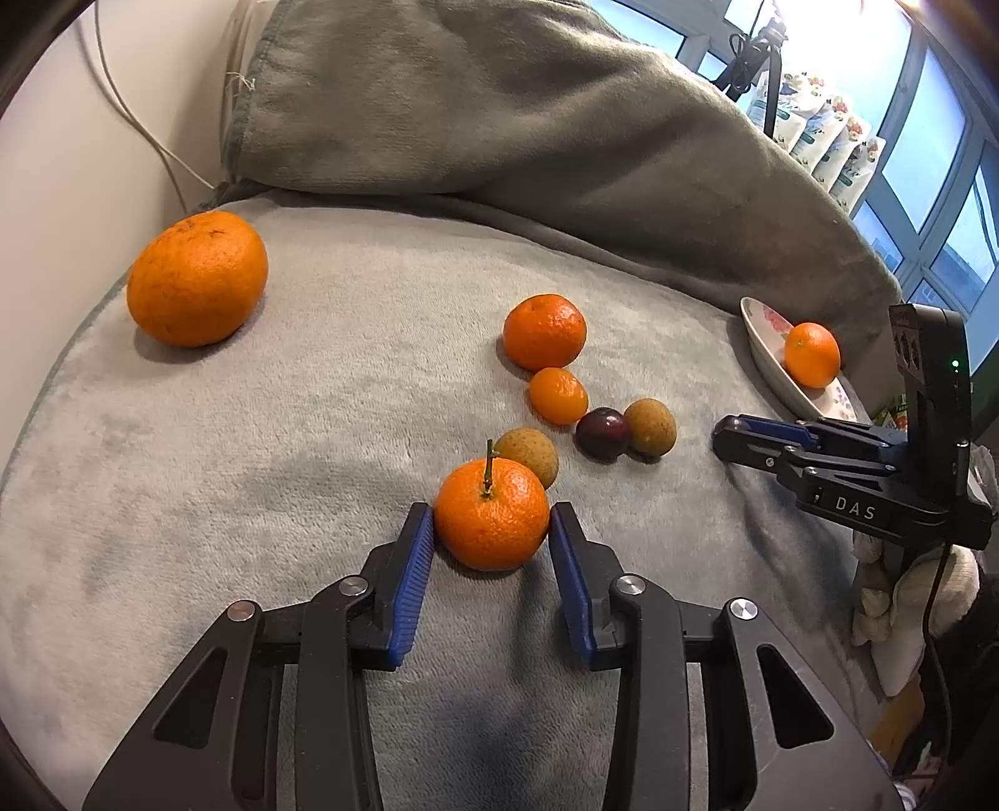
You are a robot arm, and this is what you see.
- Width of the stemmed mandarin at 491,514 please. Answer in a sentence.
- It measures about 3.6 cm.
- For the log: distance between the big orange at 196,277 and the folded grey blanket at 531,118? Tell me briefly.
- About 23.2 cm, straight-line.
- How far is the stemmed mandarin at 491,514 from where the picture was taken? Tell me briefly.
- Somewhere near 10.7 cm.
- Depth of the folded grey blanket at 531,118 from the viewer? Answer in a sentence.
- It's about 20.9 cm away.
